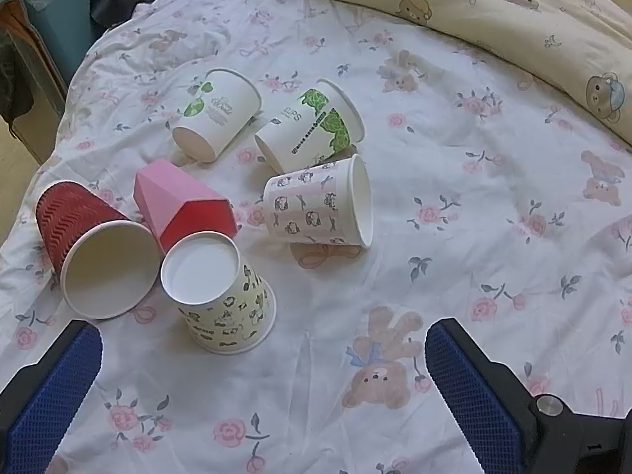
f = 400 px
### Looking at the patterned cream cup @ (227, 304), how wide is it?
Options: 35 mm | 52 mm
52 mm

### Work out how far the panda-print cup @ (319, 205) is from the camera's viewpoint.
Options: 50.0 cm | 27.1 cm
27.1 cm

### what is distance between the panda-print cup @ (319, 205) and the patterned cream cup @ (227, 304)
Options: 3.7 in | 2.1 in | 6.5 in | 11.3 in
3.7 in

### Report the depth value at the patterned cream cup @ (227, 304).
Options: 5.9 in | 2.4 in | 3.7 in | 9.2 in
9.2 in

